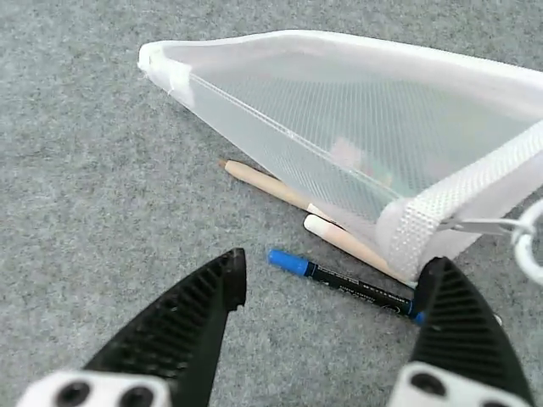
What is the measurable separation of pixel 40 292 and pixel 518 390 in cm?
25.2

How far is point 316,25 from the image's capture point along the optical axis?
0.30 metres

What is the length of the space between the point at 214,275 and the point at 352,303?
159 mm

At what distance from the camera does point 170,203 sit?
258 millimetres

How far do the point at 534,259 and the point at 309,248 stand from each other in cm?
15.5

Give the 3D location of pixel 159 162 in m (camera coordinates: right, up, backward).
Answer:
(-0.070, 0.026, -0.264)

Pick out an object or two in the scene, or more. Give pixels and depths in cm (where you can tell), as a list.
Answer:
- metal zip ring (526, 238)
- white mesh pouch (356, 111)
- blue pen (348, 284): 24.9 cm

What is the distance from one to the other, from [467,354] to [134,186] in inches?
8.80

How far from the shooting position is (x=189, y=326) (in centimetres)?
9.5

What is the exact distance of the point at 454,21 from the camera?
304 mm

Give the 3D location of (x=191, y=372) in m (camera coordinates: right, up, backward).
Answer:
(-0.015, -0.037, -0.083)

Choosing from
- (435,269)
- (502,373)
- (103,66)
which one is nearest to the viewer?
(502,373)

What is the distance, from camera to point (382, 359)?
0.24 m

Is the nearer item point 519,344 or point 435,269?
point 435,269

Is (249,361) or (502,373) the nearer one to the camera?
(502,373)

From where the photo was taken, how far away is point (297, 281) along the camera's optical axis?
25.1cm

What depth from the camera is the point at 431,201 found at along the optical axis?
11.8 cm

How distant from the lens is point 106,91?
27.4 cm
